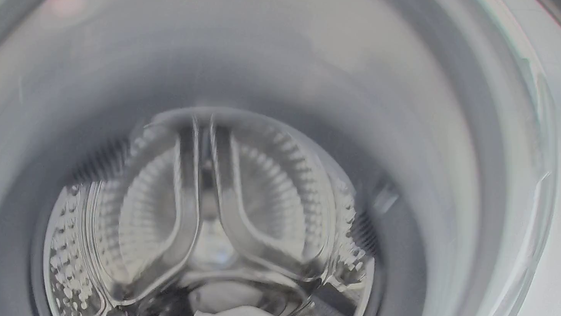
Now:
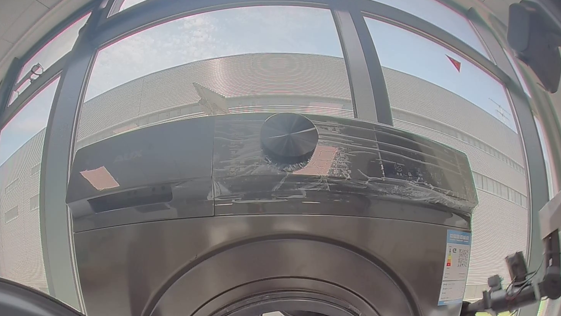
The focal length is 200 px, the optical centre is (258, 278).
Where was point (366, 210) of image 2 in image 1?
out of view
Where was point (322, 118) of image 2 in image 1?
out of view
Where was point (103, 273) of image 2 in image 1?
out of view
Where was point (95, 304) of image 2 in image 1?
out of view
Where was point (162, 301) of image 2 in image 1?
out of view
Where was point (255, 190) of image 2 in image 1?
out of view
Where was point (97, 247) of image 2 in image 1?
out of view
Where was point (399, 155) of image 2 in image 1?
out of view
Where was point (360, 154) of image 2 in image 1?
out of view
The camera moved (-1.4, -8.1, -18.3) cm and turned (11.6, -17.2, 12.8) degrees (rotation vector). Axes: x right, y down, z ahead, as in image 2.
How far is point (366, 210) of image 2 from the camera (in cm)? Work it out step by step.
Same point in image 1: out of view, so can't triangulate
Depth by eye ≈ 20.0 cm
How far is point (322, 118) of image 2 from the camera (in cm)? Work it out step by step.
Same point in image 1: out of view, so can't triangulate
Depth by eye ≈ 18.6 cm
